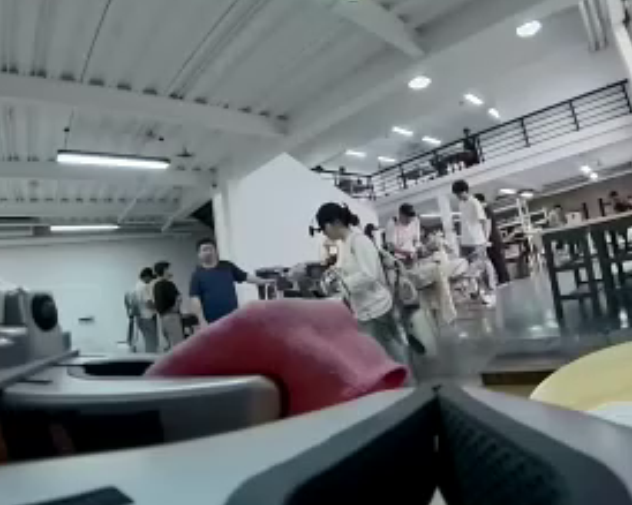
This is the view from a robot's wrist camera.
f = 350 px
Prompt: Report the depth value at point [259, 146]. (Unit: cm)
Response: 445.3 centimeters.

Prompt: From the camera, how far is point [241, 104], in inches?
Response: 139.0 inches.

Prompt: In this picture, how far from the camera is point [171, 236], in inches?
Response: 249.5 inches.

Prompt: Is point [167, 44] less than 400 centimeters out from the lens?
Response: Yep.

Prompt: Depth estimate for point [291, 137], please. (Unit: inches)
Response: 155.1 inches.

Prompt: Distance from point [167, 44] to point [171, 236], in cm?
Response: 433.0 centimeters.

